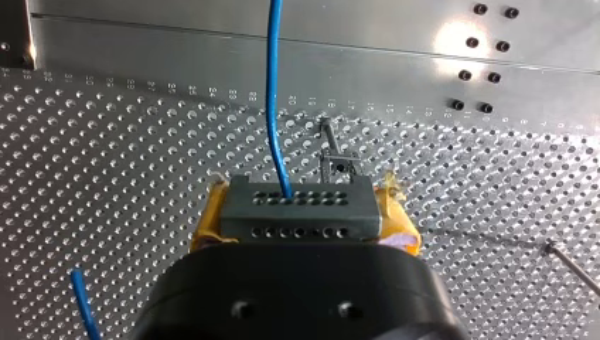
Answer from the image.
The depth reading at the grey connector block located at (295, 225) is 11.3 centimeters.
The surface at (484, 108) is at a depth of 43.0 centimeters.
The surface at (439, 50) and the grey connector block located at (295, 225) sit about 35.5 centimeters from each other.
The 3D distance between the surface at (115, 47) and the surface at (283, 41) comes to 16.1 centimeters.
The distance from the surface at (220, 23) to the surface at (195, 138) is 11.7 centimeters.
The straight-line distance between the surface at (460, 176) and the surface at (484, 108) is 7.7 centimeters.
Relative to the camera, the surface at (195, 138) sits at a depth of 44.1 centimeters.
